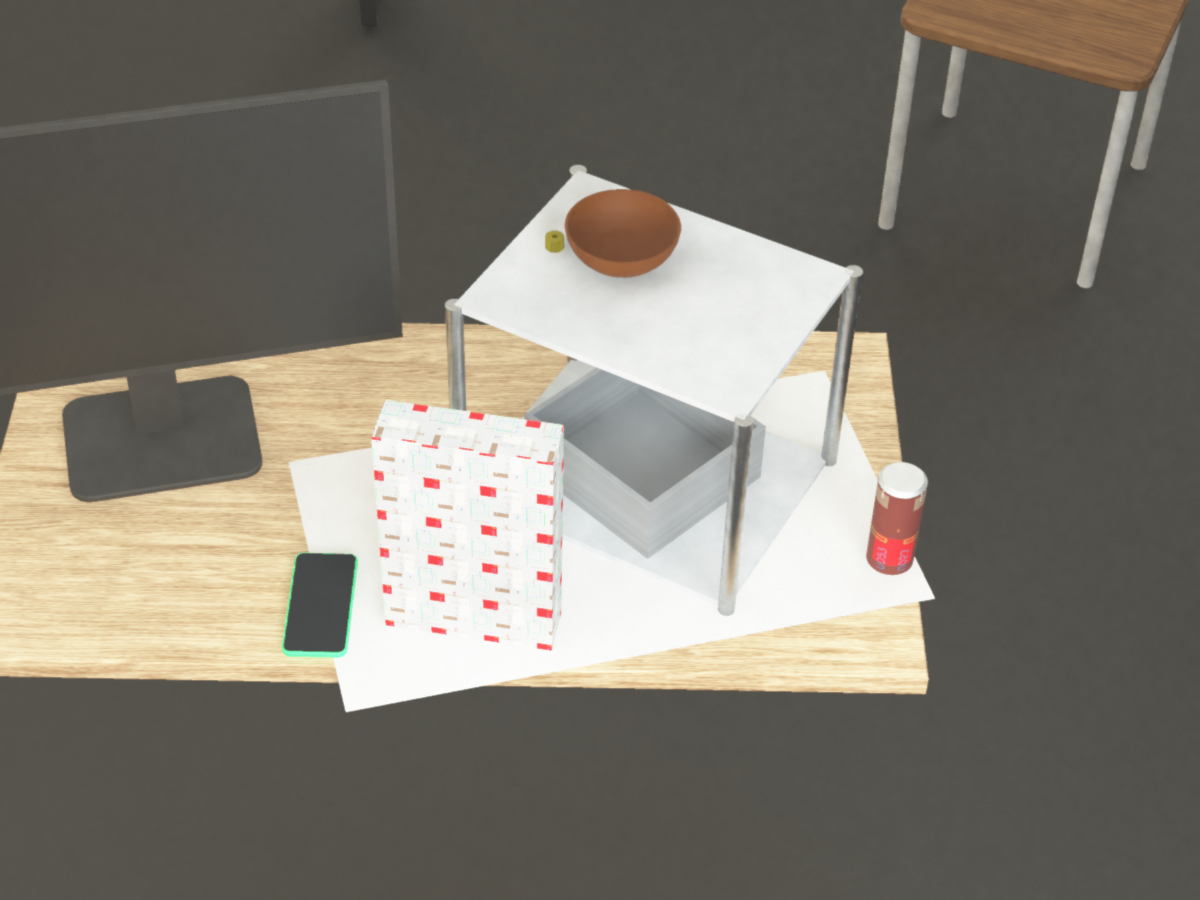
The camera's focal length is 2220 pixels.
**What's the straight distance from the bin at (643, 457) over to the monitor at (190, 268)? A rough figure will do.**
2 feet

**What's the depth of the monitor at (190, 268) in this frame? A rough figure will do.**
8 feet

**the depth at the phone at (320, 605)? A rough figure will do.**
8 feet

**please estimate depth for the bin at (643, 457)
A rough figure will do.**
8 feet

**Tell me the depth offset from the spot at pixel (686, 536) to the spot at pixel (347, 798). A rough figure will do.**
2 feet

